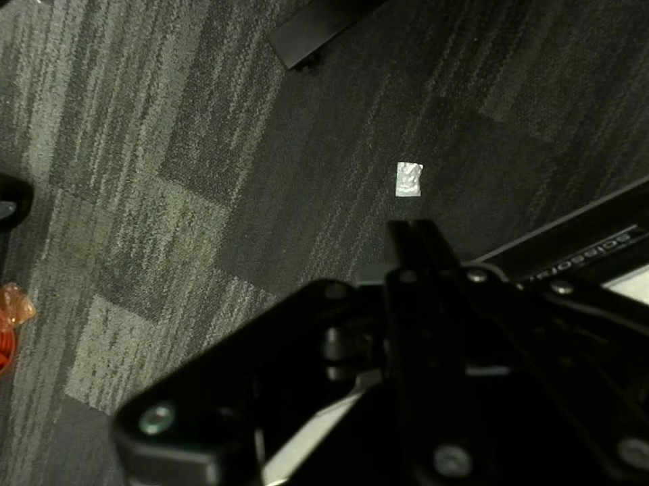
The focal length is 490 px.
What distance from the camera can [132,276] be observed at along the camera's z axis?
112.8cm

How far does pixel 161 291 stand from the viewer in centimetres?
112.0

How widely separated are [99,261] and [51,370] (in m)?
0.35

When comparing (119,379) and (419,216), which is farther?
(119,379)

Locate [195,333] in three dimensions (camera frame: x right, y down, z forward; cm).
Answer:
(-28.9, 20.5, 112.8)

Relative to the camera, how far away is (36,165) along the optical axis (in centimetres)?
111.0

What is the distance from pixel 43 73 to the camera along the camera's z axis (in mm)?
1045

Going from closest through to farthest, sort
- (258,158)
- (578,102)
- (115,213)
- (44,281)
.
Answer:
(578,102) → (258,158) → (115,213) → (44,281)

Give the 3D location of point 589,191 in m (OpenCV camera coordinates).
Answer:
(0.466, -0.091, 0.848)

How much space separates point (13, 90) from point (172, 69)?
0.38 meters

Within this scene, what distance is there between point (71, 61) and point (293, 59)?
49.5 centimetres

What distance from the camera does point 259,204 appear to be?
1.00 metres

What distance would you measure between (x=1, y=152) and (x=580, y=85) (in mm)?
1190

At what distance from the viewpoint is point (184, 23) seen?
941 millimetres

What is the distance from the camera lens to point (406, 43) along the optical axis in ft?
2.80

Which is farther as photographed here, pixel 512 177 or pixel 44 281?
pixel 44 281

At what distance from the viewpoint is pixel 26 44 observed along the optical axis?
40.86 inches

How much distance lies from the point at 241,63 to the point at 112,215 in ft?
1.46

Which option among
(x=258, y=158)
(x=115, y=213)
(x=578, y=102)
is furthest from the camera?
(x=115, y=213)

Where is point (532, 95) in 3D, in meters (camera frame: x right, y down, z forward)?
(0.357, -0.254, 0.830)

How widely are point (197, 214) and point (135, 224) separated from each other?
0.15 meters

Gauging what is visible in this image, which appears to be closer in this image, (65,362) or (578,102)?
(578,102)

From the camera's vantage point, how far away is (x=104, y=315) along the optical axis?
118.0 cm
